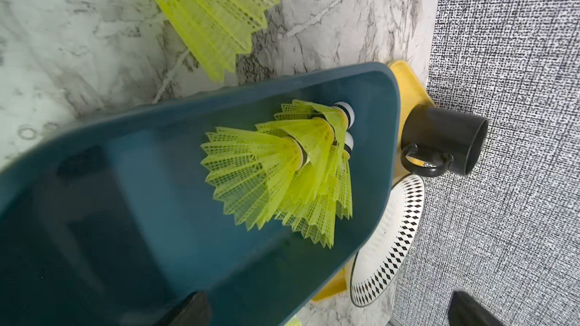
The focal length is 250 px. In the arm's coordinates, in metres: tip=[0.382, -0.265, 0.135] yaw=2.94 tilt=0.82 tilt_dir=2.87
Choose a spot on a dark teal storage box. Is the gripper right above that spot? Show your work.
Dark teal storage box: at (98, 231)
Going straight down, the gripper lands at: (193, 179)
Offset right in the picture ≈ -0.052 m
Offset up in the picture ≈ -0.006 m
Picture right, in the arm's axes = (cos(yaw), sin(yaw)) = (cos(2.94), sin(2.94)) = (-0.980, 0.200)
Picture up, in the arm's axes = (-sin(yaw), cos(yaw)) = (-0.200, -0.980)
Move = offset right × picture right + offset up × picture up = -0.052 × (-0.980, 0.200) + (-0.006) × (-0.200, -0.980) = (0.052, -0.005) m
New position = tip + move = (0.382, -0.265) + (0.052, -0.005) = (0.434, -0.270) m
Distance to move = √(0.052² + (-0.005)²) = 0.052 m
Lined up (within 0.02 m)? 0.052 ≥ 0.02, so no
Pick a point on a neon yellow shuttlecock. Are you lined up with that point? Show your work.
Neon yellow shuttlecock: at (253, 162)
Going straight down, the gripper lands at: (193, 179)
Offset right in the picture ≈ 0.027 m
Offset up in the picture ≈ 0.015 m
Picture right, in the arm's axes = (cos(yaw), sin(yaw)) = (cos(2.94), sin(2.94)) = (-0.980, 0.200)
Picture up, in the arm's axes = (-sin(yaw), cos(yaw)) = (-0.200, -0.980)
Move = offset right × picture right + offset up × picture up = 0.027 × (-0.980, 0.200) + 0.015 × (-0.200, -0.980) = (-0.029, -0.009) m
New position = tip + move = (0.382, -0.265) + (-0.029, -0.009) = (0.353, -0.274) m
Distance to move = √((-0.029)² + (-0.009)²) = 0.030 m
Lined up (within 0.02 m)? 0.030 ≥ 0.02, so no
